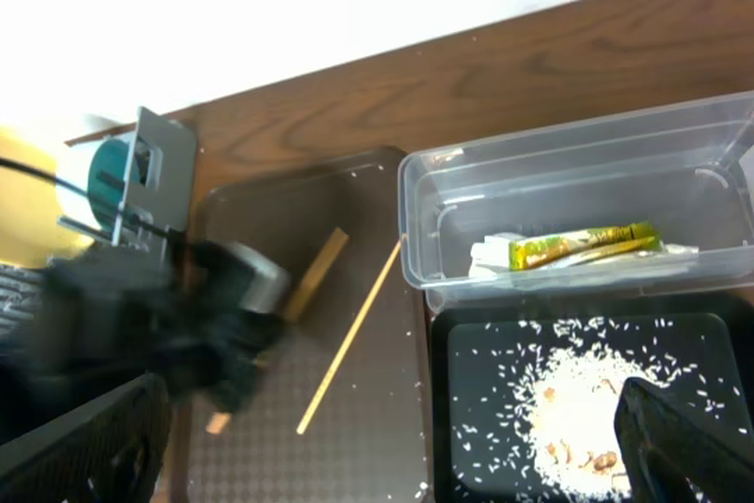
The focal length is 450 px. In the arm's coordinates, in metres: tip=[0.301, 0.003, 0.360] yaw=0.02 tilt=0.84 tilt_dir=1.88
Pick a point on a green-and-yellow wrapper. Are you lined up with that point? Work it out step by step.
Green-and-yellow wrapper: pixel (541, 250)
Where the gripper would land if lowered straight down: (509, 423)
Error right in the picture ≈ 0.045 m
Error up in the picture ≈ 0.151 m
Picture right, in the arm's axes = (cos(yaw), sin(yaw)) = (cos(0.02), sin(0.02)) = (1.000, 0.020)
Picture up, in the arm's axes = (-sin(yaw), cos(yaw)) = (-0.020, 1.000)
Move = error right * picture right + error up * picture up = 0.045 * (1.000, 0.020) + 0.151 * (-0.020, 1.000) = (0.042, 0.152) m
Target = tip + move = (0.301, 0.003) + (0.042, 0.152) = (0.343, 0.155) m
Length of the move = sqrt(0.042^2 + 0.152^2) = 0.158 m
Lined up (within 0.02 m)? 0.158 >= 0.02, so no
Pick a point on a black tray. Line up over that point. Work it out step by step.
Black tray: pixel (712, 315)
Where the gripper would land if lowered straight down: (509, 423)
Error right in the picture ≈ 0.183 m
Error up in the picture ≈ 0.089 m
Picture right, in the arm's axes = (cos(yaw), sin(yaw)) = (cos(0.02), sin(0.02)) = (1.000, 0.020)
Picture up, in the arm's axes = (-sin(yaw), cos(yaw)) = (-0.020, 1.000)
Move = error right * picture right + error up * picture up = 0.183 * (1.000, 0.020) + 0.089 * (-0.020, 1.000) = (0.181, 0.093) m
Target = tip + move = (0.301, 0.003) + (0.181, 0.093) = (0.482, 0.096) m
Length of the move = sqrt(0.181^2 + 0.093^2) = 0.203 m
Lined up to begin with (within 0.02 m)? 0.203 >= 0.02, so no
